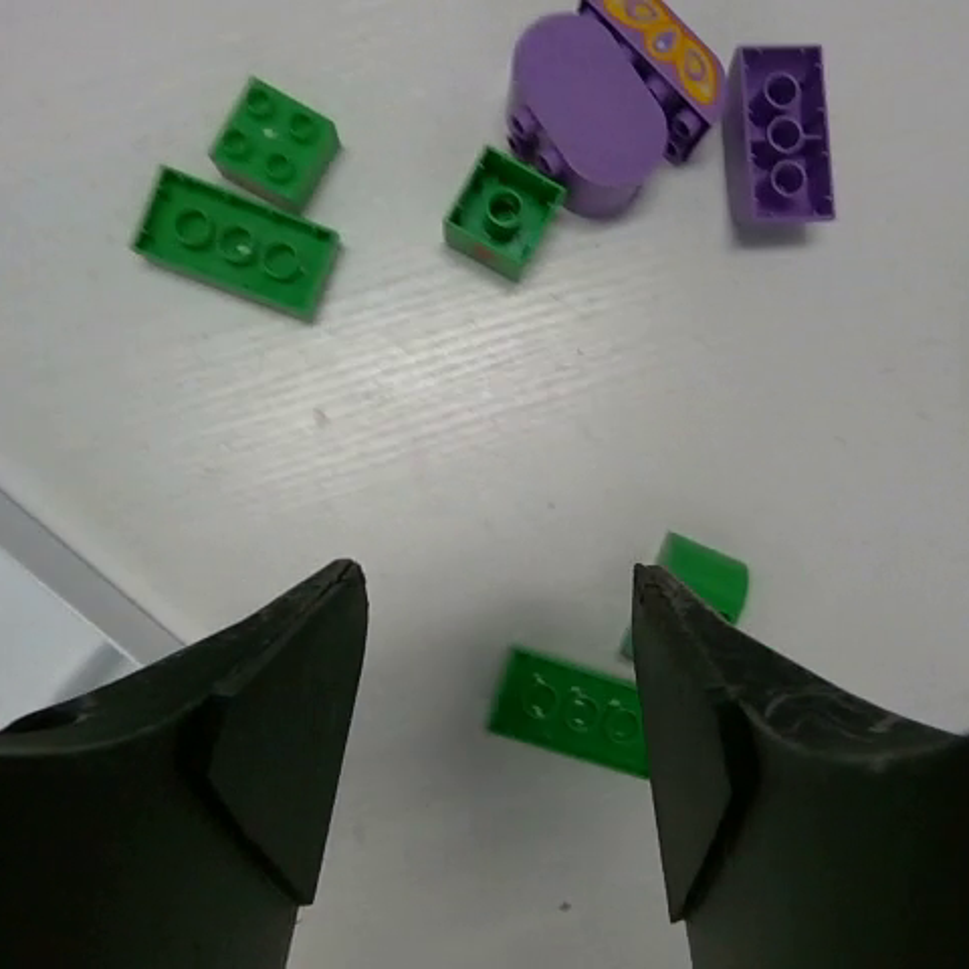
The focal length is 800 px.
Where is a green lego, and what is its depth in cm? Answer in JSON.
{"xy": [208, 233], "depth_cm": 27.3}
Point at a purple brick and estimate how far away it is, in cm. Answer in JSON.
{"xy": [774, 120], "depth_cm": 28.7}
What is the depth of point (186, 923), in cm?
7.5
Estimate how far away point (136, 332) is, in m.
0.282
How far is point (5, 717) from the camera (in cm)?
27.3
